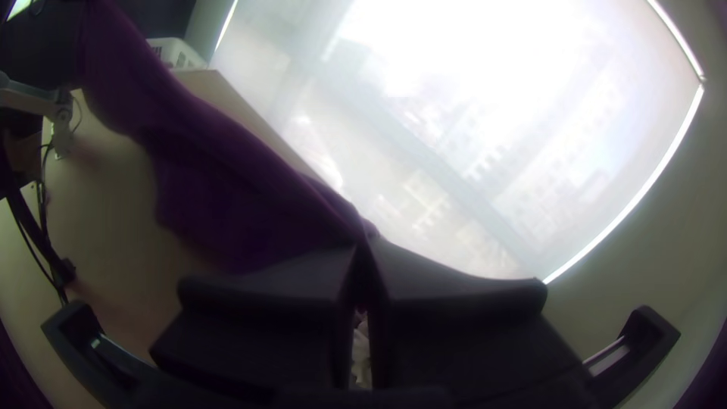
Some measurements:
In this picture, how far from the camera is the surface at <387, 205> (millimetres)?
about 965 millimetres
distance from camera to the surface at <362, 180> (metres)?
about 0.989 metres
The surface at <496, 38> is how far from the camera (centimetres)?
about 62.6 centimetres
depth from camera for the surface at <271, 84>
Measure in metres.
about 1.082 metres
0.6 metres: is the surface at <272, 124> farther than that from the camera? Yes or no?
yes
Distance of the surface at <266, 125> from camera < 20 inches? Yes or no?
no
